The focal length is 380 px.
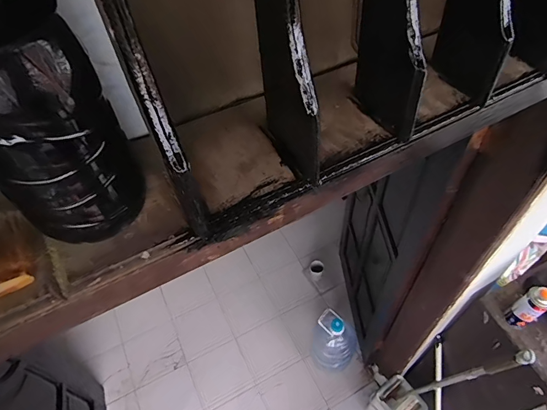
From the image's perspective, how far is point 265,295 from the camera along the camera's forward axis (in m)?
2.403

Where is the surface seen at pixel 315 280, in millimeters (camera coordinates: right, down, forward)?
(281, 507, 2529)

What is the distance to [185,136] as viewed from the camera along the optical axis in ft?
1.187

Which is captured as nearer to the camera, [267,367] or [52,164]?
[52,164]

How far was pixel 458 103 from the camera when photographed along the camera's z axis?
384 mm

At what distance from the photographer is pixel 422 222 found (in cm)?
120.1

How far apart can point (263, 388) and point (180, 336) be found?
1.939ft

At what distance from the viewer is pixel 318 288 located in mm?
2510

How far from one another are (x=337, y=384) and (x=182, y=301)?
1054 mm

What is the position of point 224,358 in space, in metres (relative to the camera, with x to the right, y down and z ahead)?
(-0.288, 0.906, 2.268)

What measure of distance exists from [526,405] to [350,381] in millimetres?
1077

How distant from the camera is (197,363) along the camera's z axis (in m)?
2.261

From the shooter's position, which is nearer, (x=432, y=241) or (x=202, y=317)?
(x=432, y=241)

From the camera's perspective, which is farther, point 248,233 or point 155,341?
point 155,341

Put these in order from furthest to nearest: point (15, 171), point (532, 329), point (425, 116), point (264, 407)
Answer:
point (264, 407) → point (532, 329) → point (425, 116) → point (15, 171)

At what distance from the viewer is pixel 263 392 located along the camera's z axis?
2147 mm

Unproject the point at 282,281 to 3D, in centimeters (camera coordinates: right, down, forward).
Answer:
(5.8, 49.7, 247.3)

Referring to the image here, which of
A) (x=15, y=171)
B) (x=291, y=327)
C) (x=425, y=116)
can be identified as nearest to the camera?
(x=15, y=171)

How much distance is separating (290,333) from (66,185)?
2.210 meters

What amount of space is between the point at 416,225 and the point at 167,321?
171.7 centimetres

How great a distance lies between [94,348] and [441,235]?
2.023 metres

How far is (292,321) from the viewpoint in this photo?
7.701 ft

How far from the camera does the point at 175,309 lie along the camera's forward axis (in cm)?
238.6
